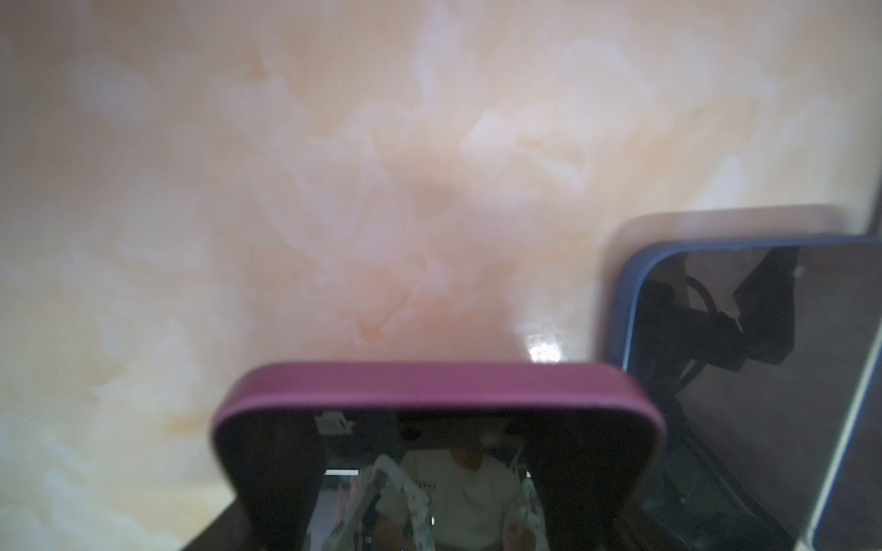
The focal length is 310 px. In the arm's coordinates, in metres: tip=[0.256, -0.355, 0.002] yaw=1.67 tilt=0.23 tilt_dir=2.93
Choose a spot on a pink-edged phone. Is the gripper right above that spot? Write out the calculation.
Pink-edged phone: at (369, 456)
Going straight down, the gripper lands at: (431, 449)
Error right in the image ≈ -0.015 m
Error up in the image ≈ 0.022 m, after correcting for the viewing angle (in raw pixels, the point is below the landing spot)
Image right, in the arm's axes = (cos(yaw), sin(yaw)) = (cos(1.67), sin(1.67)) = (-0.099, 0.995)
Image up, in the arm's axes = (-sin(yaw), cos(yaw)) = (-0.995, -0.099)
Move = error right × image right + error up × image up = -0.015 × (-0.099, 0.995) + 0.022 × (-0.995, -0.099) = (-0.020, -0.017) m
Goal = tip + move = (0.256, -0.355) + (-0.020, -0.017) = (0.236, -0.372) m
Distance to move = √((-0.020)² + (-0.017)²) = 0.026 m
Lined up (within 0.02 m)? 0.026 ≥ 0.02, so no
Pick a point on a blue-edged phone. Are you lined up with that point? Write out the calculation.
Blue-edged phone: at (745, 335)
Going straight down, the gripper lands at: (431, 449)
Error right in the image ≈ 0.078 m
Error up in the image ≈ 0.038 m
Image right, in the arm's axes = (cos(yaw), sin(yaw)) = (cos(1.67), sin(1.67)) = (-0.099, 0.995)
Image up, in the arm's axes = (-sin(yaw), cos(yaw)) = (-0.995, -0.099)
Move = error right × image right + error up × image up = 0.078 × (-0.099, 0.995) + 0.038 × (-0.995, -0.099) = (-0.046, 0.074) m
Goal = tip + move = (0.256, -0.355) + (-0.046, 0.074) = (0.210, -0.281) m
Distance to move = √((-0.046)² + 0.074²) = 0.087 m
Lined up (within 0.02 m)? 0.087 ≥ 0.02, so no
